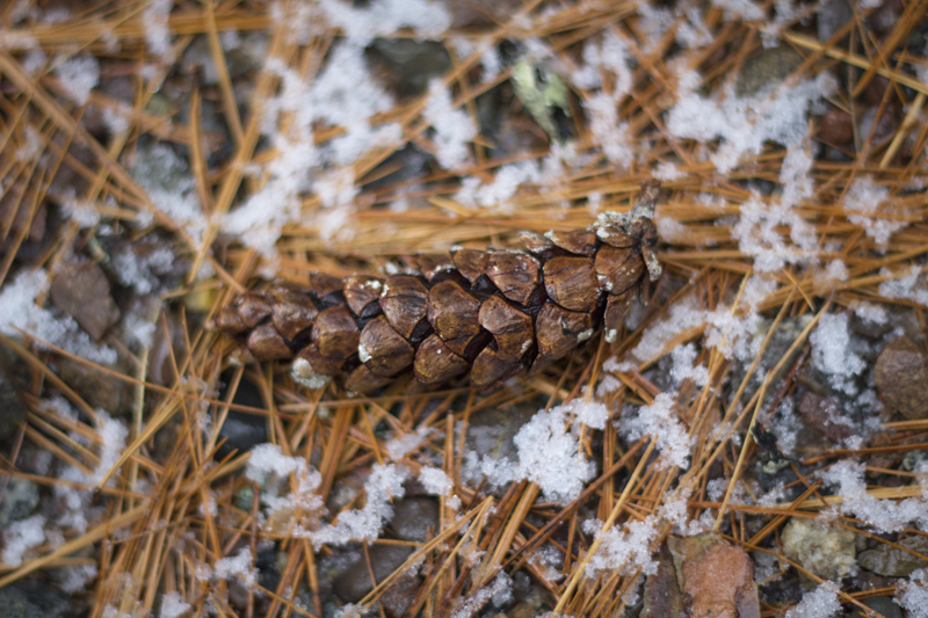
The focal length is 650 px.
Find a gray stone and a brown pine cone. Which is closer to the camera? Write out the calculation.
Gray stone: pixel (85, 297), depth: about 19.6 cm
Brown pine cone: pixel (458, 307), depth: about 16.5 cm
Comparison: 16.5 < 19.6
Closer: brown pine cone
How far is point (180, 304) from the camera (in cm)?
19.9
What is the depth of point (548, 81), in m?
0.211
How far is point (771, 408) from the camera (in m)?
0.181
